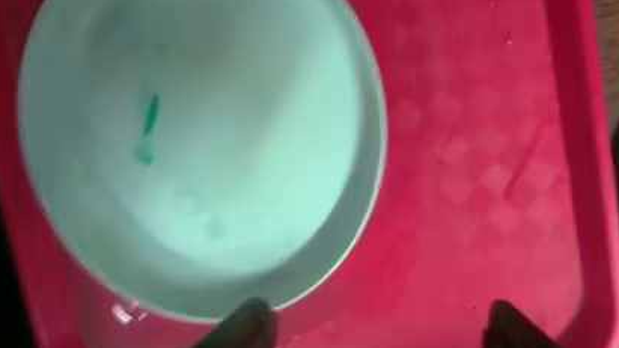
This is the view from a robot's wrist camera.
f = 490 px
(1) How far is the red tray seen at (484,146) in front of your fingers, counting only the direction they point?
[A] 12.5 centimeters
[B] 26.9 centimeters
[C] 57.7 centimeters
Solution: [A]
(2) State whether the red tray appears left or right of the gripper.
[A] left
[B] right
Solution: [B]
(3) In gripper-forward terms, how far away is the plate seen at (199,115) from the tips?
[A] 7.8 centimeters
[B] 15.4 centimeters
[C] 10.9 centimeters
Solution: [B]
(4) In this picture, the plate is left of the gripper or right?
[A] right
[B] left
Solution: [B]
